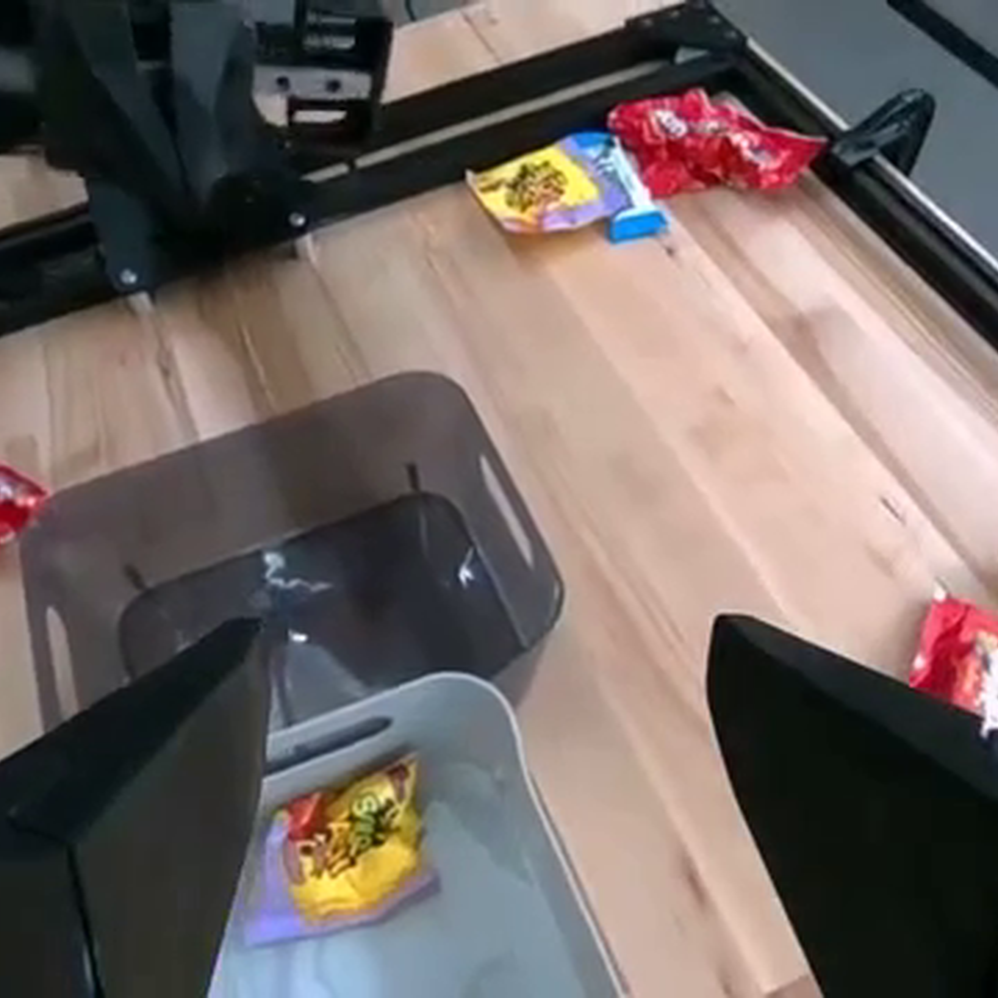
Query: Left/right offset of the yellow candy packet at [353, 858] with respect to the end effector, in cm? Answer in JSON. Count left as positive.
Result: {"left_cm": 3.5}
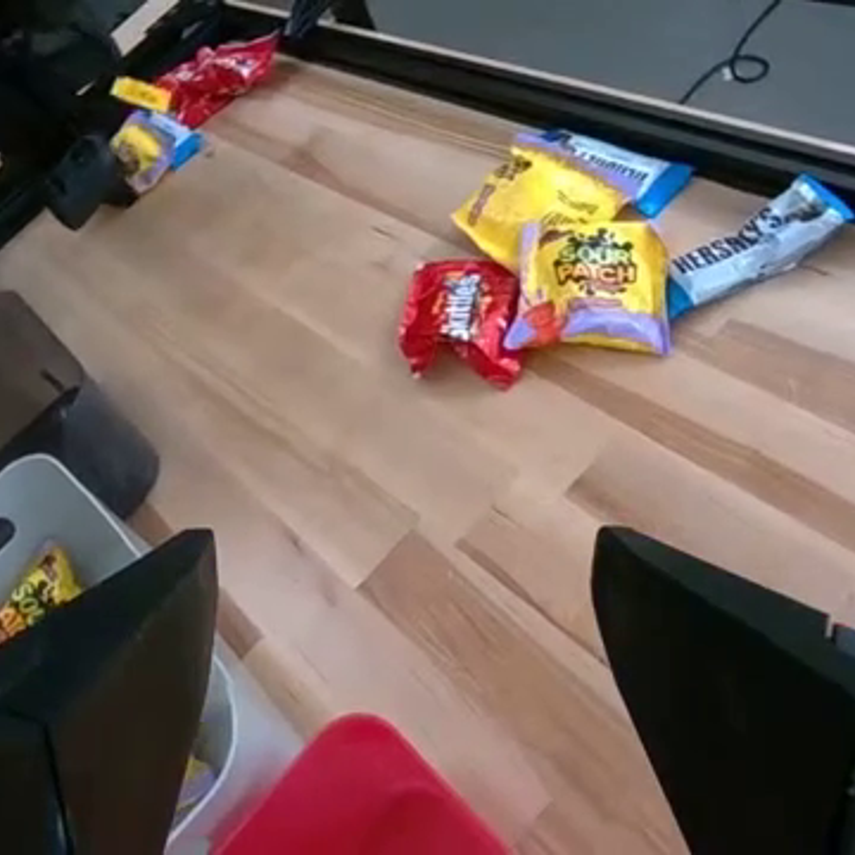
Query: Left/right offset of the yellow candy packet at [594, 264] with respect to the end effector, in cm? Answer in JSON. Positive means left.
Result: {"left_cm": -11.2}
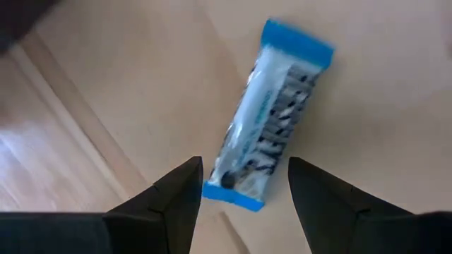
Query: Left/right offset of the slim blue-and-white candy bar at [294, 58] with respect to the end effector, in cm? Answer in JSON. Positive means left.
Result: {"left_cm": -1.9}
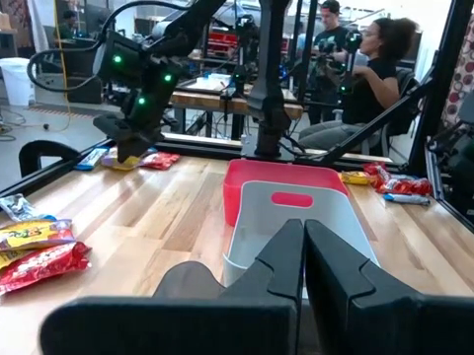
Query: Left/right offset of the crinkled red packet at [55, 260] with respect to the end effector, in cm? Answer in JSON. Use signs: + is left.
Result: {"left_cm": 24.3}
